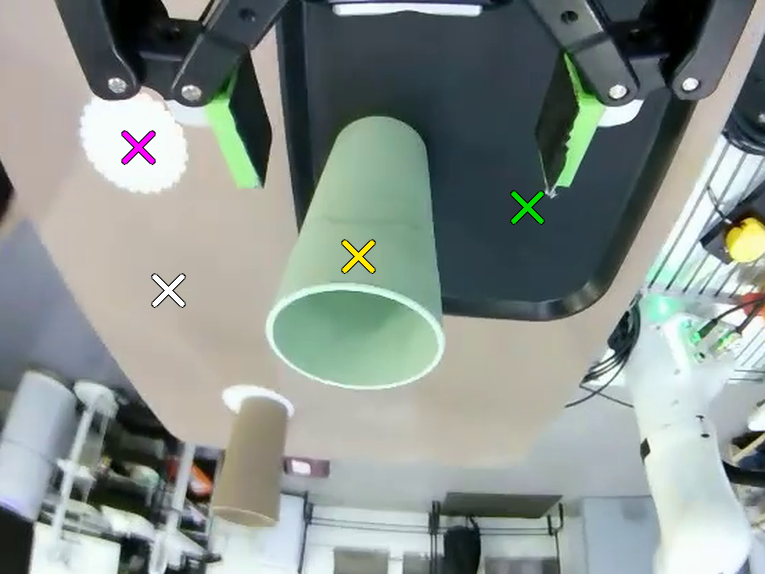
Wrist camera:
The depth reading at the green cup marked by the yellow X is 22 cm.
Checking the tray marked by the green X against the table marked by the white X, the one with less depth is the tray.
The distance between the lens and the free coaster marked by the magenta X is 33 cm.
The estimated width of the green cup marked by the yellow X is 7 cm.
